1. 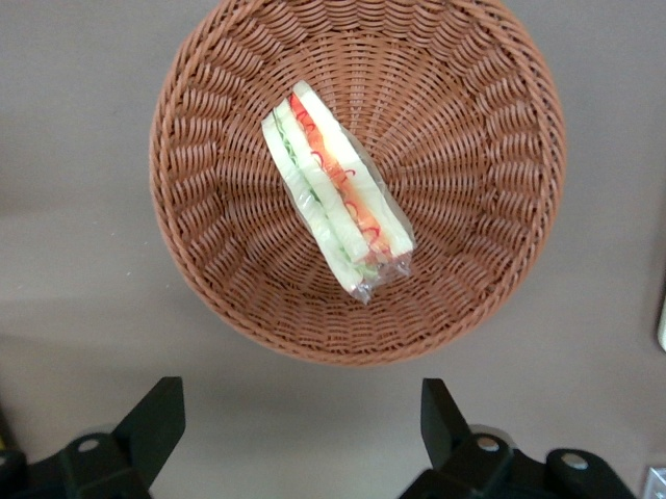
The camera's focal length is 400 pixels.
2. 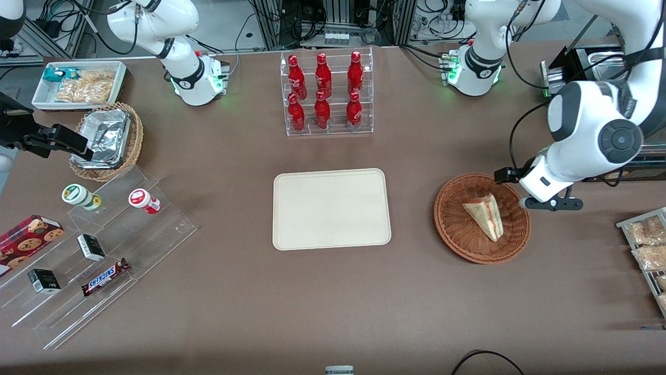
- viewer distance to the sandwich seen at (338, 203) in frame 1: 24 centimetres
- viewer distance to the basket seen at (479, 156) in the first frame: 32 centimetres
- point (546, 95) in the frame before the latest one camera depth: 26 centimetres
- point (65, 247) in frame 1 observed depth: 36 centimetres
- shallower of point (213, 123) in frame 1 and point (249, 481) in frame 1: point (213, 123) in frame 1
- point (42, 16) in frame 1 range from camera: 29 centimetres
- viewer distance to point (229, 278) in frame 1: 33 centimetres
